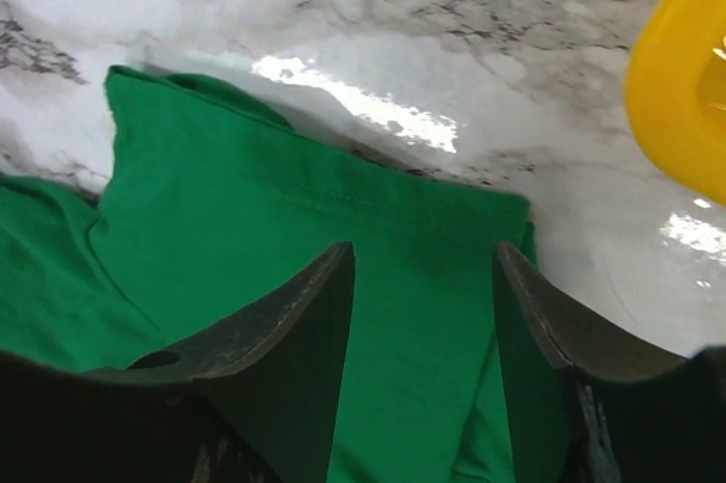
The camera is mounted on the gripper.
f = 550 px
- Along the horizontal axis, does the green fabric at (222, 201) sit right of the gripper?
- Nope.
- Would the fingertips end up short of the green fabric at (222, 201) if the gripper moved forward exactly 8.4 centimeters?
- Nope.
